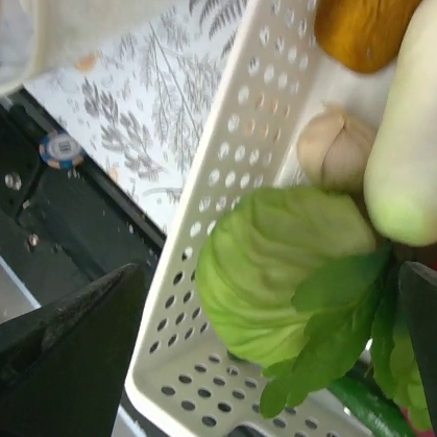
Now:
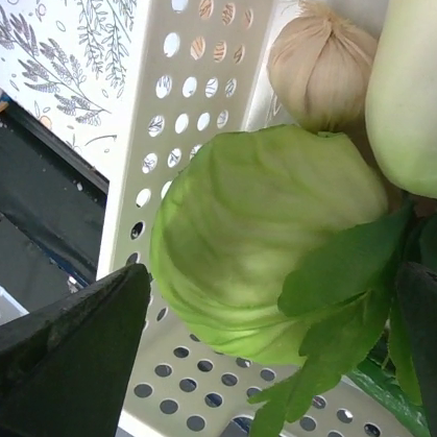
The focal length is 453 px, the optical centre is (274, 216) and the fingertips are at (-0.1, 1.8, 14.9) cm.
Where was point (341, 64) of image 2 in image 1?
[349, 147]
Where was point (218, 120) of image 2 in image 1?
[255, 181]
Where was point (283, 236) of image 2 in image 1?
[298, 259]
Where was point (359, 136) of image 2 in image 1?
[358, 198]
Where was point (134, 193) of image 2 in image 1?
[189, 225]
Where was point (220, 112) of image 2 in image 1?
[257, 175]
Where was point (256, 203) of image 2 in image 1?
[282, 233]
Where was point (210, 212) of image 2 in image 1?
[249, 236]
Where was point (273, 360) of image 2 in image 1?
[281, 358]
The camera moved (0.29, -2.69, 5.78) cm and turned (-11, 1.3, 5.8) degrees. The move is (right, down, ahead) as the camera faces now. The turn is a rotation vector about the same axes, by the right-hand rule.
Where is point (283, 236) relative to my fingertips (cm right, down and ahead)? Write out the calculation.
In image 1: (298, 259)
Lens distortion: small
Without the rotation = (298, 259) rotated by (11, -1.3, -5.8) degrees = (288, 170)
Parallax in y = 170 - 236 = -66 px
Pixels from centre = 170 - 216 = -46 px
Depth = (focal length · move down - pixels from centre · move ahead) / parallax = (453 · (-2.69) - (-46) · 5.78) / (-66) = (-1218.57 - (-265.88)) / (-66) = -952.69 / (-66) = 14.4 cm
Right of the camera = (x - centre x) · depth / focal length = (283 - 274) · 14.4 / 453 = 0.3 cm
Down from the camera = (y - centre y) · depth / focal length = (236 - 216) · 14.4 / 453 = 0.6 cm
Offset = (right, down, depth) - fingertips = (0.3, 0.6, 14.4) - (-0.1, 1.8, 14.9) = (0.4, -1.2, -0.5) cm
Between the fingers? maybe
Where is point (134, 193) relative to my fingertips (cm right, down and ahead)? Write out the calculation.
In image 1: (189, 225)
Lens distortion: small
Without the rotation = (189, 225) rotated by (11, -1.3, -5.8) degrees = (174, 147)
Parallax in y = 147 - 193 = -46 px
Pixels from centre = 147 - 216 = -69 px
Depth = (focal length · move down - pixels from centre · move ahead) / parallax = (453 · (-2.69) - (-69) · 5.78) / (-46) = (-1218.57 - (-398.82)) / (-46) = -819.75 / (-46) = 17.8 cm
Right of the camera = (x - centre x) · depth / focal length = (134 - 274) · 17.8 / 453 = -5.5 cm
Down from the camera = (y - centre y) · depth / focal length = (193 - 216) · 17.8 / 453 = -0.9 cm
Offset = (right, down, depth) - fingertips = (-5.5, -0.9, 17.8) - (-0.1, 1.8, 14.9) = (-5.4, -2.7, 2.9) cm
Between the fingers? no
